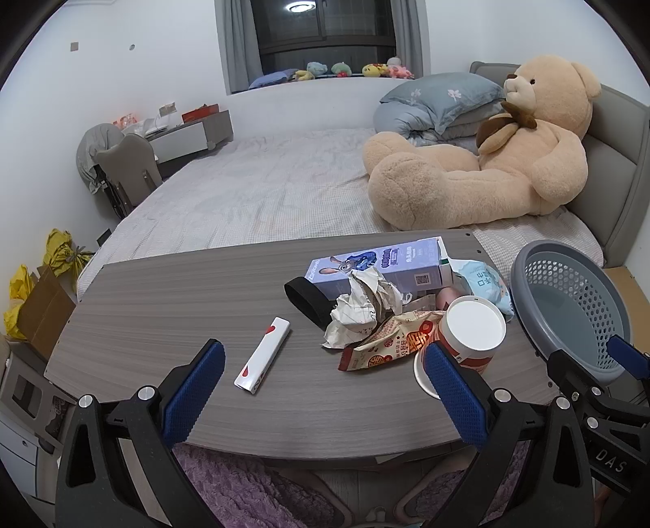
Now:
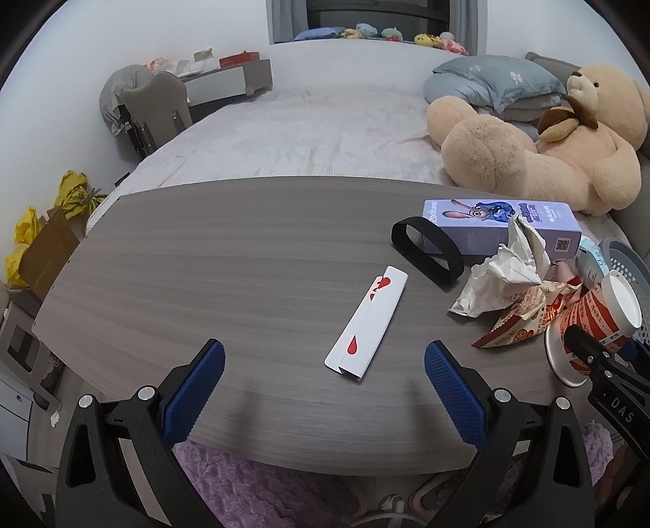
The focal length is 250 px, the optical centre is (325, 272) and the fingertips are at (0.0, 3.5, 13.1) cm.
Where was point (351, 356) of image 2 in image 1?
[244, 378]
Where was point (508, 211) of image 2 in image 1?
[370, 260]
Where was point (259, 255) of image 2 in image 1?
[200, 314]
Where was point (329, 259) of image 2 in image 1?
[244, 314]
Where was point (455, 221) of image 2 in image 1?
[326, 277]
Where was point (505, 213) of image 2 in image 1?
[367, 262]
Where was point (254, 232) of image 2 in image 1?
[198, 297]
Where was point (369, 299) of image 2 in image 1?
[263, 341]
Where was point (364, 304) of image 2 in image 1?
[260, 344]
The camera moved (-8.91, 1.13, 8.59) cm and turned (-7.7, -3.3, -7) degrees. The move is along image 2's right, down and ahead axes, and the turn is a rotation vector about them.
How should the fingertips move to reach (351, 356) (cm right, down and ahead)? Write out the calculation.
Same point in image 1: (244, 378)
Lens distortion: too large to triangulate
Depth by eye ≈ 14.0 cm
Right of the camera ≈ 1.5 cm
Down from the camera ≈ 4.9 cm
Offset = (right, down, depth) - fingertips = (1.5, 4.9, 14.0) - (0.0, 3.5, 13.1) = (1.5, 1.4, 0.9) cm
Is that point where the fingertips would close? maybe
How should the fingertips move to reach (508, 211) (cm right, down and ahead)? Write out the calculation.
Same point in image 1: (370, 260)
Lens distortion: too large to triangulate
Depth by eye ≈ 16.3 cm
Right of the camera ≈ 15.4 cm
Down from the camera ≈ -5.1 cm
Offset = (right, down, depth) - fingertips = (15.4, -5.1, 16.3) - (0.0, 3.5, 13.1) = (15.4, -8.6, 3.2) cm
Is that point where the fingertips would close? no
